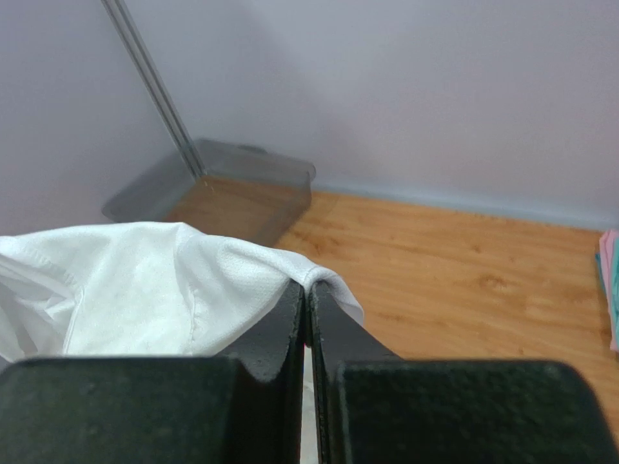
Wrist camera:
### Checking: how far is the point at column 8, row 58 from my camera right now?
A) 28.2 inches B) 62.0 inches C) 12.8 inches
A)

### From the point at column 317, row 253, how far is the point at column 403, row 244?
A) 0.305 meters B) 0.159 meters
B)

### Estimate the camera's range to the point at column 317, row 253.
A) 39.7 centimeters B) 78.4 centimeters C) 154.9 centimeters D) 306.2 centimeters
B)

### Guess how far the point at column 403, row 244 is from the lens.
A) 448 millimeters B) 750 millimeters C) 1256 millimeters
B)

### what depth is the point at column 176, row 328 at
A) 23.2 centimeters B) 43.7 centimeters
A)

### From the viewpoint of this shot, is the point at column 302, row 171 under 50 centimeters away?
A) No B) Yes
A)

